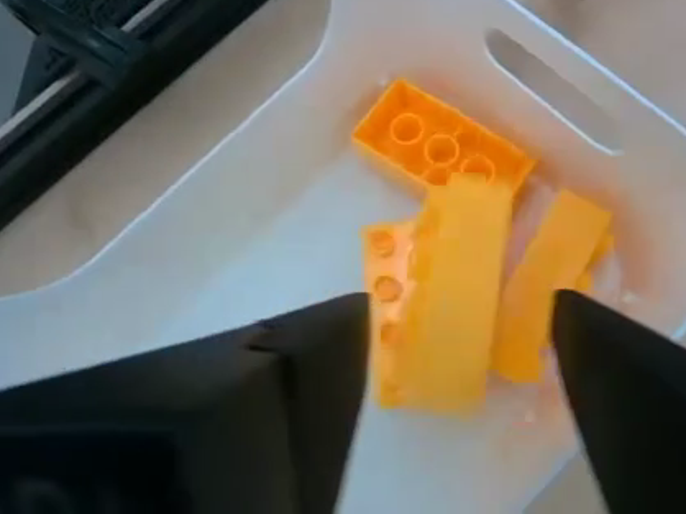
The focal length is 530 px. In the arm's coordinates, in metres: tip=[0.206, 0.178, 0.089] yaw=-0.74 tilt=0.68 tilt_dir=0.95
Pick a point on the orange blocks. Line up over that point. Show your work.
Orange blocks: pixel (455, 252)
Going straight down, the gripper lands at: (465, 347)
Gap right in the picture ≈ -0.002 m
Gap up in the picture ≈ 0.031 m
Picture right, in the arm's axes = (cos(yaw), sin(yaw)) = (cos(-0.74), sin(-0.74)) = (0.738, -0.674)
Picture up, in the arm's axes = (-sin(yaw), cos(yaw)) = (0.674, 0.738)
Move = gap right · picture right + gap up · picture up = -0.002 · (0.738, -0.674) + 0.031 · (0.674, 0.738) = (0.019, 0.024) m
Goal = tip + move = (0.206, 0.178) + (0.019, 0.024) = (0.225, 0.202) m
Length of the move = √(0.019² + 0.024²) = 0.031 m
Lined up before moving (within 0.02 m)? 0.031 ≥ 0.02, so no
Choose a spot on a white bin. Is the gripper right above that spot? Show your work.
White bin: pixel (670, 192)
Going straight down, the gripper lands at: (465, 347)
Gap right in the picture ≈ 0.064 m
Gap up in the picture ≈ 0.044 m
Picture right, in the arm's axes = (cos(yaw), sin(yaw)) = (cos(-0.74), sin(-0.74)) = (0.738, -0.674)
Picture up, in the arm's axes = (-sin(yaw), cos(yaw)) = (0.674, 0.738)
Move = gap right · picture right + gap up · picture up = 0.064 · (0.738, -0.674) + 0.044 · (0.674, 0.738) = (0.077, -0.011) m
Goal = tip + move = (0.206, 0.178) + (0.077, -0.011) = (0.283, 0.167) m
Length of the move = √(0.077² + (-0.011)²) = 0.078 m
Lined up (within 0.02 m)? 0.078 ≥ 0.02, so no
